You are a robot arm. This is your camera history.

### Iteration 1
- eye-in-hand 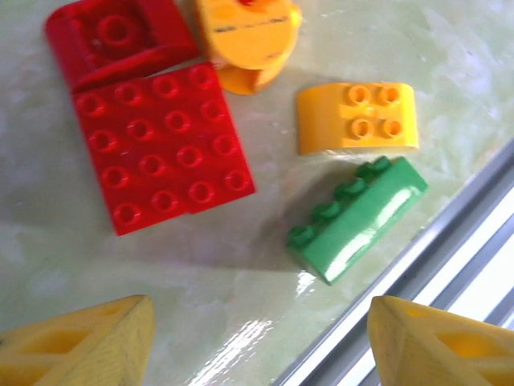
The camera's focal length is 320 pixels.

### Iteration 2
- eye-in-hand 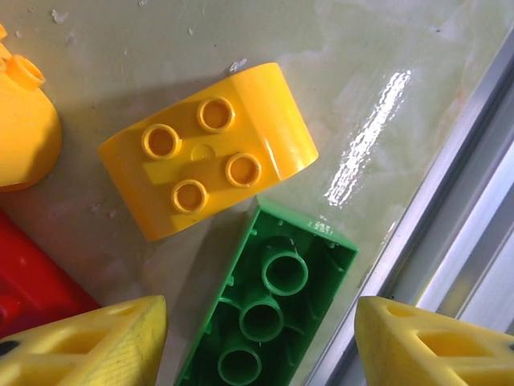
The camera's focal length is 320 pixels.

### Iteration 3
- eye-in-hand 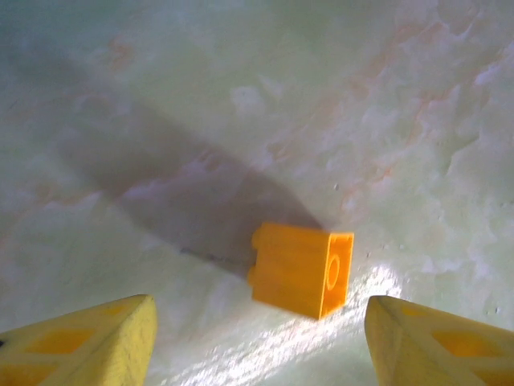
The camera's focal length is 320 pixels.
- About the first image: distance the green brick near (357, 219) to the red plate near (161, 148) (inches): 3.5
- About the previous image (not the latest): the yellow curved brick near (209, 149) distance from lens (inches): 3.3
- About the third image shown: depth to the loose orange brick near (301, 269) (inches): 4.5
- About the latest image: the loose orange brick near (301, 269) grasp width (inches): 1.6
